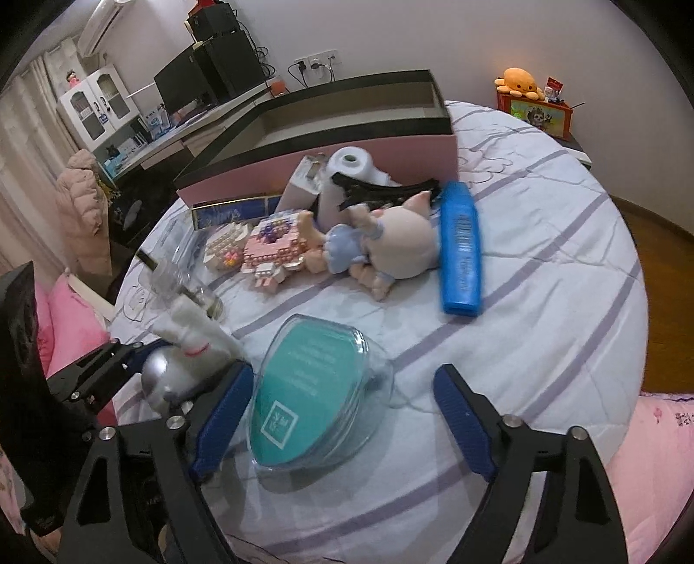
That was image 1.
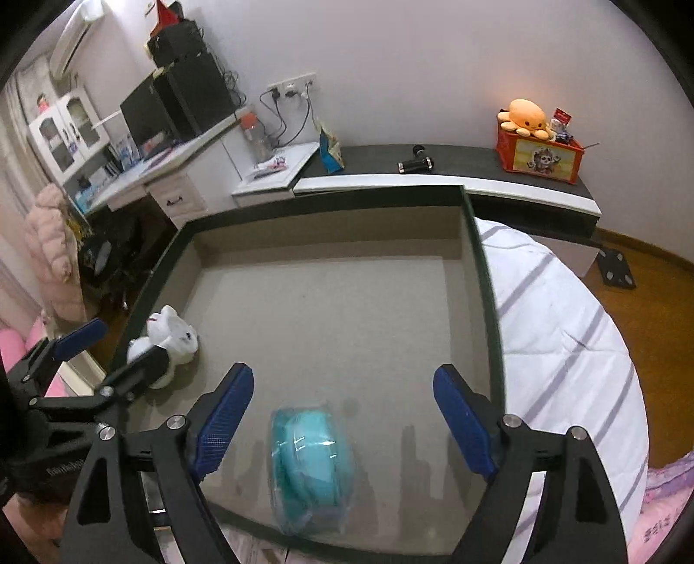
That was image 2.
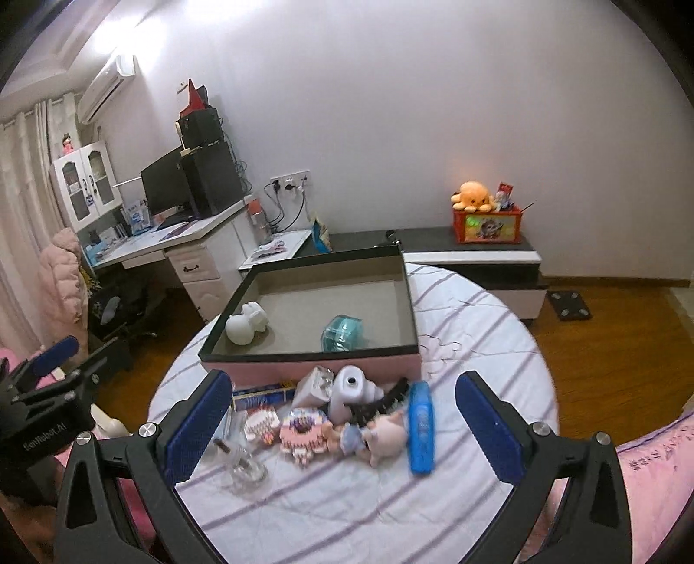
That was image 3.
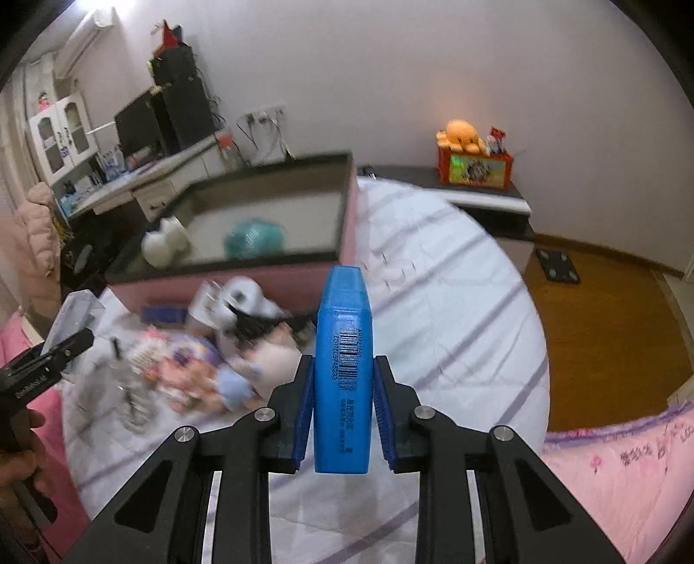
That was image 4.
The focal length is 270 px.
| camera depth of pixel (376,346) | 18.8 cm. |
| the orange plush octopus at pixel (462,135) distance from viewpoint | 84.3 cm. |
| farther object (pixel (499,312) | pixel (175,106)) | Pixel (175,106). |
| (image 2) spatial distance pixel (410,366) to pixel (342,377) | 4.5 cm. |
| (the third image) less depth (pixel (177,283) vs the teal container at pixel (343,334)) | The teal container at pixel (343,334). |
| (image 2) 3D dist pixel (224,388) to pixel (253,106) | 137.1 cm. |
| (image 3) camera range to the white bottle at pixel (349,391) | 24.7 cm. |
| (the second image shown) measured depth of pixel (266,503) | 12.9 cm. |
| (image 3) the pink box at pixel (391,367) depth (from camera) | 27.9 cm. |
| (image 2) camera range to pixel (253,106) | 99.6 cm. |
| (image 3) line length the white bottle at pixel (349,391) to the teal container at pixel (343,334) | 8.0 cm. |
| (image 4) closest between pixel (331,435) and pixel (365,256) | Pixel (331,435). |
